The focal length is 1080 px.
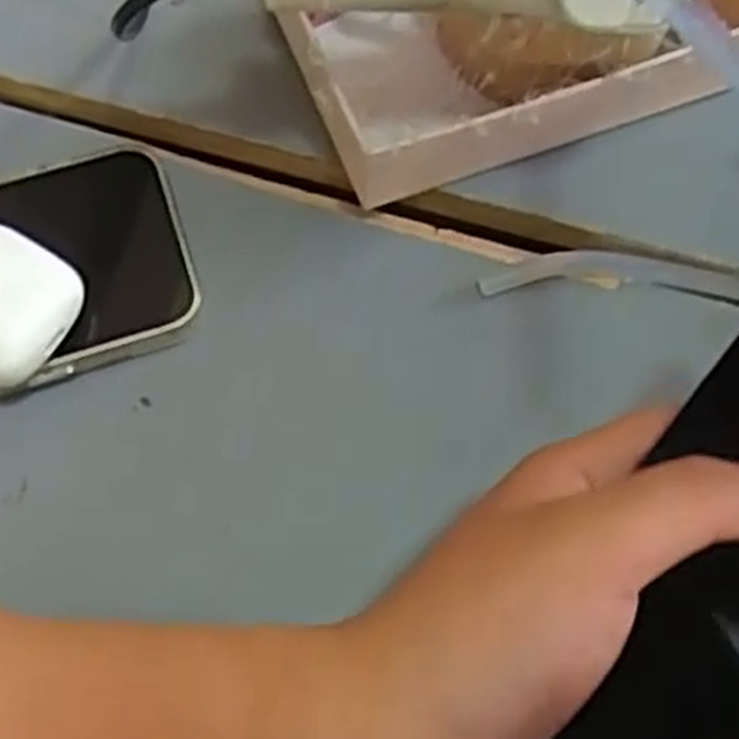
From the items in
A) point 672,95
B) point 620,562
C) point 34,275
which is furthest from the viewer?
point 672,95

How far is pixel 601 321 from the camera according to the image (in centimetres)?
37.0

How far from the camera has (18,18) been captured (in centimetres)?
41.6

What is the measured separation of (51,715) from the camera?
0.818ft

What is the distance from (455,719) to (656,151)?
0.763ft

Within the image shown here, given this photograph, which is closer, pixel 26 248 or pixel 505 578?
pixel 505 578

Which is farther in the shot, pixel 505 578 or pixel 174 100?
pixel 174 100

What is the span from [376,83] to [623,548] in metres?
0.207

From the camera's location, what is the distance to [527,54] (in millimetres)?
350

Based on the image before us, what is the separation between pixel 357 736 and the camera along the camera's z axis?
0.235 metres

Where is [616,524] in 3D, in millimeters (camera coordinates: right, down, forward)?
(51, 32, 226)

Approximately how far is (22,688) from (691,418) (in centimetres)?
16.7

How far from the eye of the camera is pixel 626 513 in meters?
0.227

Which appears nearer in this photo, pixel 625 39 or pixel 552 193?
pixel 625 39

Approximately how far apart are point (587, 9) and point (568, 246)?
10.4cm

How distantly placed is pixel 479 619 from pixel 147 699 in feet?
0.257

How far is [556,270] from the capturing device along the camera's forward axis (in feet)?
1.192

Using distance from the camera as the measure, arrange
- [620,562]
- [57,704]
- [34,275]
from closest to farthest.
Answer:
1. [620,562]
2. [57,704]
3. [34,275]

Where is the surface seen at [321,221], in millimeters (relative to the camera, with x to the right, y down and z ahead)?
(-17, -52, 375)

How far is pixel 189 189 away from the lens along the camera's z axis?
0.381 metres

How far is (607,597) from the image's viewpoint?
0.224 m

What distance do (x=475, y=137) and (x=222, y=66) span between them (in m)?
0.106

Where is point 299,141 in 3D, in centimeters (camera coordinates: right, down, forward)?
(-2.5, -8.1, 37.9)
